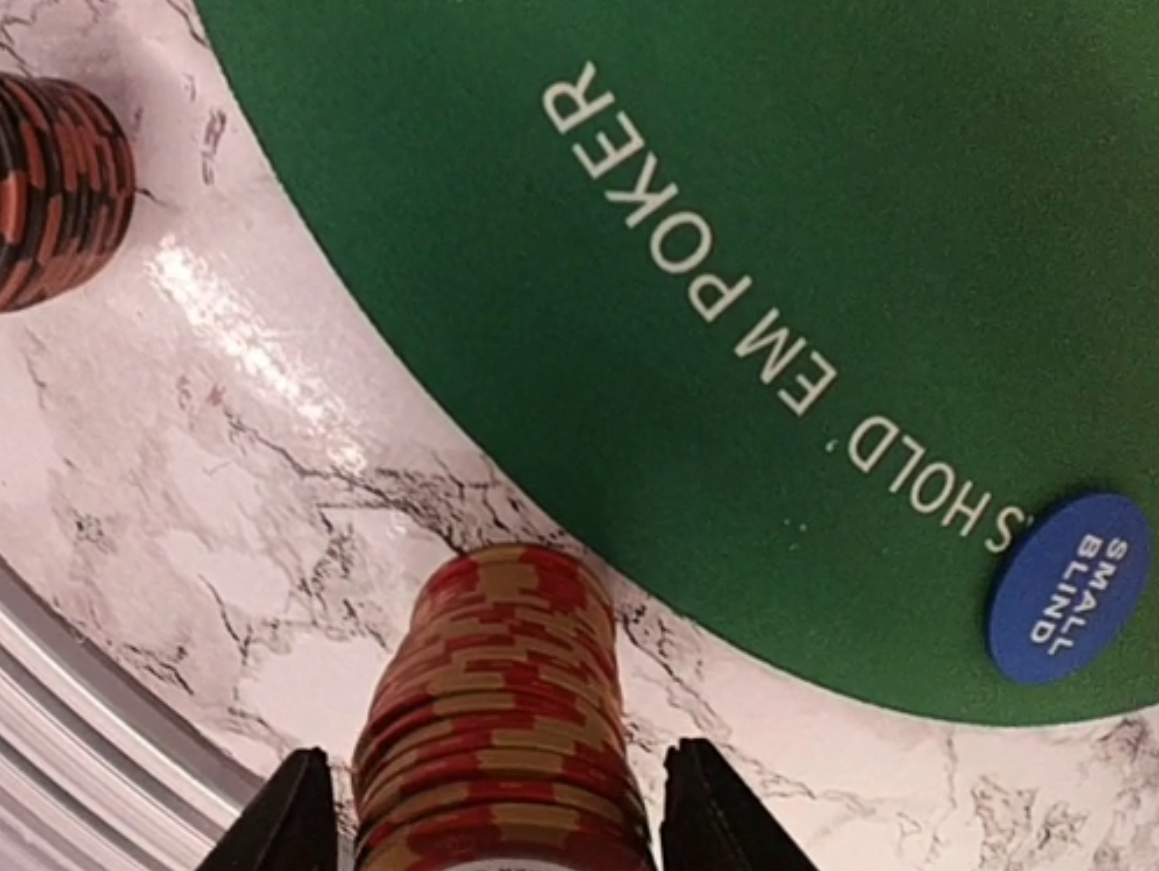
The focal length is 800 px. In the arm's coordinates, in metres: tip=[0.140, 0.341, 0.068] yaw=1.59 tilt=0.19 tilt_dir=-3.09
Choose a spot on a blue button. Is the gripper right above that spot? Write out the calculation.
Blue button: pixel (1074, 583)
Going straight down, the gripper lands at: (502, 788)
Error right in the image ≈ 0.128 m
Error up in the image ≈ -0.007 m, after correcting for the viewing angle (in raw pixels, the point is above the landing spot)
Image right, in the arm's axes = (cos(yaw), sin(yaw)) = (cos(1.59), sin(1.59)) = (-0.019, 1.000)
Image up, in the arm's axes = (-sin(yaw), cos(yaw)) = (-1.000, -0.019)
Move = error right * image right + error up * image up = 0.128 * (-0.019, 1.000) + (-0.007) * (-1.000, -0.019) = (0.005, 0.128) m
Goal = tip + move = (0.140, 0.341) + (0.005, 0.128) = (0.145, 0.469) m
Distance to move = sqrt(0.005^2 + 0.128^2) = 0.128 m
Lined up (within 0.02 m)? 0.128 >= 0.02, so no
